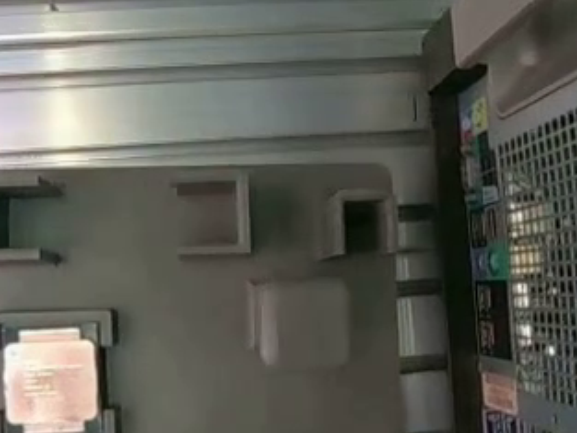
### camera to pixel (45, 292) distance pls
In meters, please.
0.353 m.

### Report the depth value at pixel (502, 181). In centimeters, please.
33.2 cm.

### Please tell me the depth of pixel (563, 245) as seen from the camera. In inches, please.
11.1 in.

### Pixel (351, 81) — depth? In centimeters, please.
39.1 cm.

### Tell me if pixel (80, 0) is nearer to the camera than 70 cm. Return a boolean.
True

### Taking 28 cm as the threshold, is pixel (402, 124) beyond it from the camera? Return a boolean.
True

